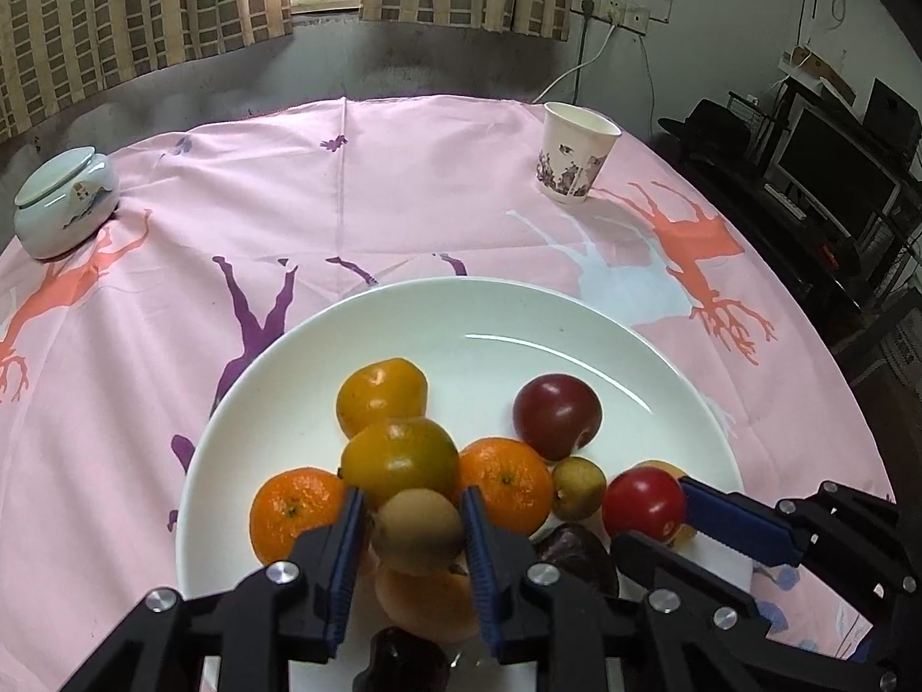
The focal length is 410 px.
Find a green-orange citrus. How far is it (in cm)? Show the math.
Position in the image: (401, 460)
Edges: (339, 471), (458, 455)
Size in the image = sqrt((458 - 339)^2 + (471 - 455)^2) = 120 px
Physical size ≈ 4.2 cm
Depth = focal length * physical size / size in the image = 410 * 4.2 / 120 = 14.3 cm
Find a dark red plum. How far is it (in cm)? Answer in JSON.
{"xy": [557, 416], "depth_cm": 16.3}
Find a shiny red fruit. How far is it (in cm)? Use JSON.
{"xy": [643, 509], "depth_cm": 11.4}
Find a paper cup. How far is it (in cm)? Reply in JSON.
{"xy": [577, 151], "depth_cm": 28.3}
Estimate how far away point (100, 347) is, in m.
0.222
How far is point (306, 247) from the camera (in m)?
0.280
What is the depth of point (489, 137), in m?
0.395
